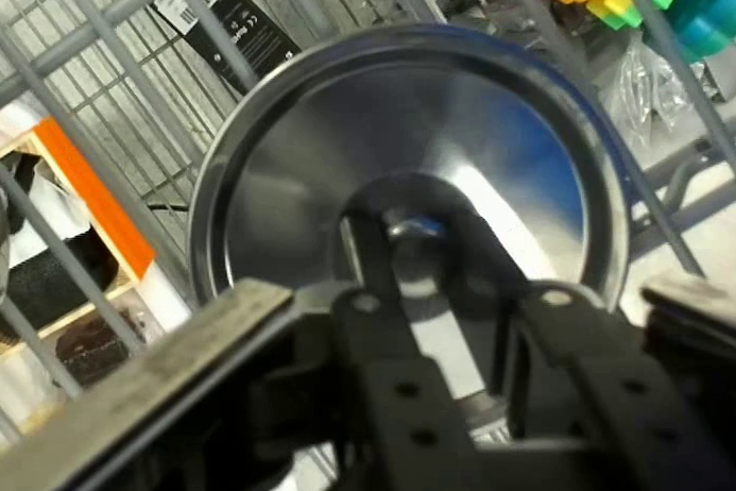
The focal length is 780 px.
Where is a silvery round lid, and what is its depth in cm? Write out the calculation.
Position in the image: (411, 116)
Edges: (205, 161), (617, 168)
Apparent size = sqrt((617 - 205)^2 + (168 - 161)^2) = 412 px
Real size ≈ 9.4 cm
Depth = focal length * real size / apparent size = 780 * 9.4 / 412 = 17.8 cm
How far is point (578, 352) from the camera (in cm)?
10.7
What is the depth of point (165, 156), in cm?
80.4
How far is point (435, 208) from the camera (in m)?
0.17
